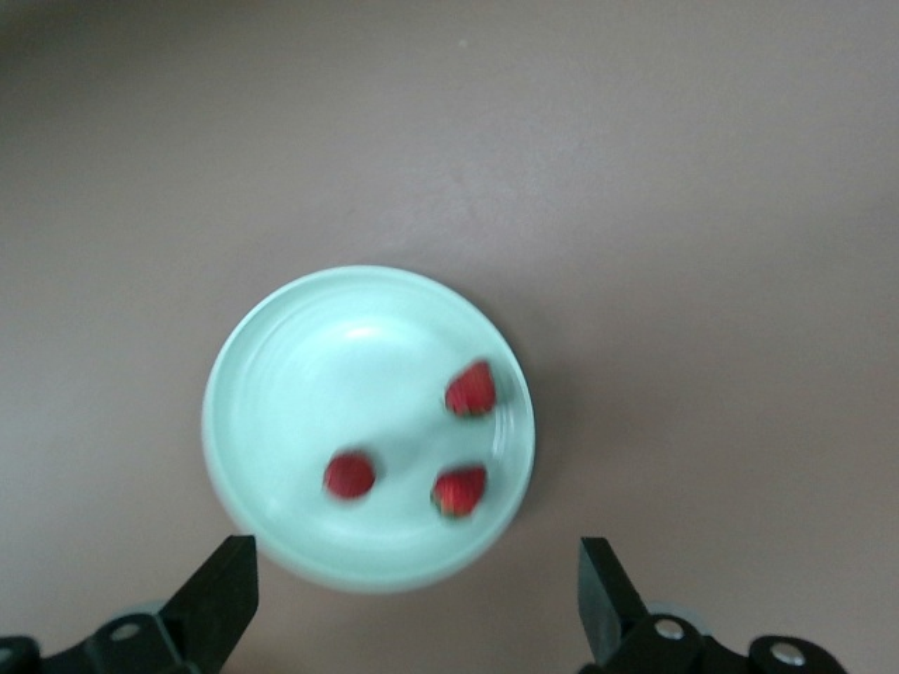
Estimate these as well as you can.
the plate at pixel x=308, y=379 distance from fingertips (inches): 8
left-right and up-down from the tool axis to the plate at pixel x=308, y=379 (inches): left by 3, up by 1
